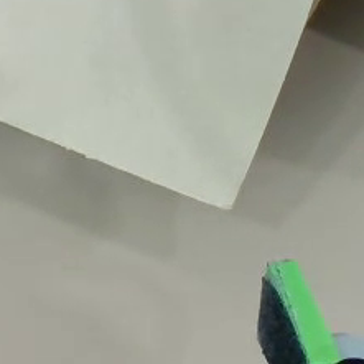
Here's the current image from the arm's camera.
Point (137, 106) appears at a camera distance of 32.5 cm.
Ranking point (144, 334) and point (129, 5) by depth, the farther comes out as point (144, 334).
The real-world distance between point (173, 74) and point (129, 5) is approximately 4.4 cm.
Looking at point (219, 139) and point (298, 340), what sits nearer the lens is point (298, 340).
